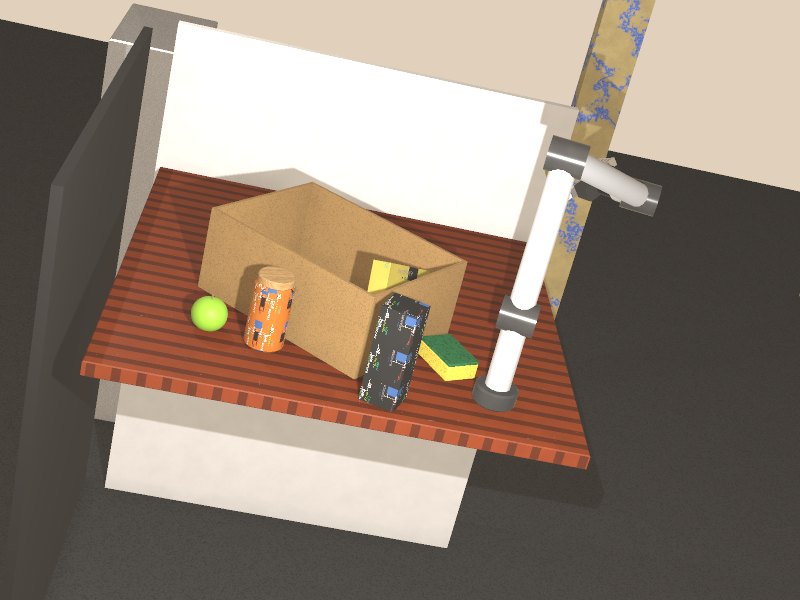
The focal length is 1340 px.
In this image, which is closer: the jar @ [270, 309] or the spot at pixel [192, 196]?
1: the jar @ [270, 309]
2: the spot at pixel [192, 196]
1
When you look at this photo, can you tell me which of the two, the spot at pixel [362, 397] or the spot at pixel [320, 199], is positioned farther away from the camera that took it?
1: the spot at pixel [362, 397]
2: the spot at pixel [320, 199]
2
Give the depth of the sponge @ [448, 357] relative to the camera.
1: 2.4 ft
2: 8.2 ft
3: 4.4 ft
2
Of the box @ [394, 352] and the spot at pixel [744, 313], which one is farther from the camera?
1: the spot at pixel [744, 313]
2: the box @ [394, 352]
1
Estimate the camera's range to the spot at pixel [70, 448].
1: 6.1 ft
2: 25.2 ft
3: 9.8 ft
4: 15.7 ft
3
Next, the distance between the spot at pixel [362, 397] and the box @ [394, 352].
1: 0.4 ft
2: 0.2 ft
1
